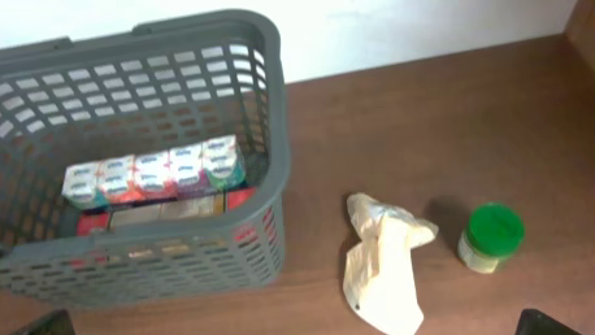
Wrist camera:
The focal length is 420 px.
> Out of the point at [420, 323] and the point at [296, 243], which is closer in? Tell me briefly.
It's the point at [420, 323].
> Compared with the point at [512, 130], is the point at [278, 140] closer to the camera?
yes
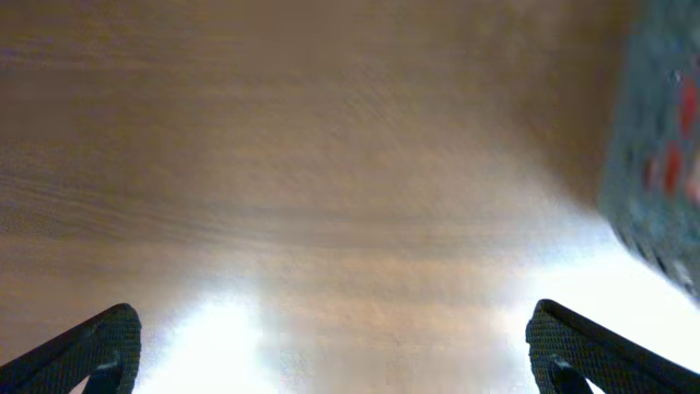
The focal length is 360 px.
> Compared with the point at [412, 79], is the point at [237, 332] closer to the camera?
no
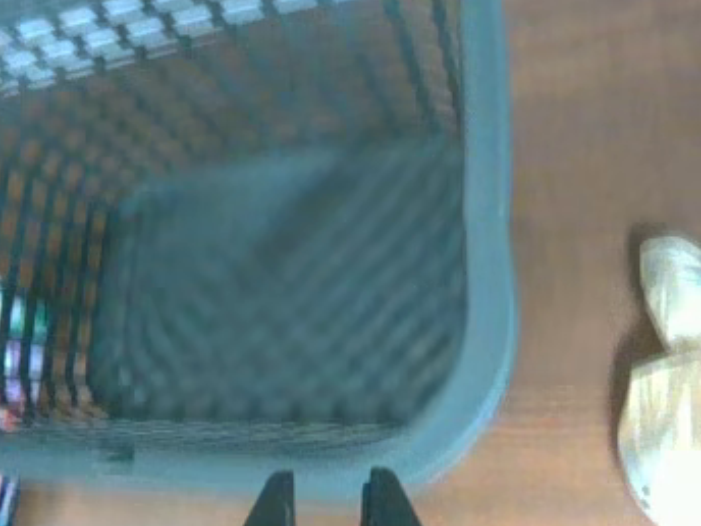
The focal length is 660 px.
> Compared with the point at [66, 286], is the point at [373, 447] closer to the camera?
yes
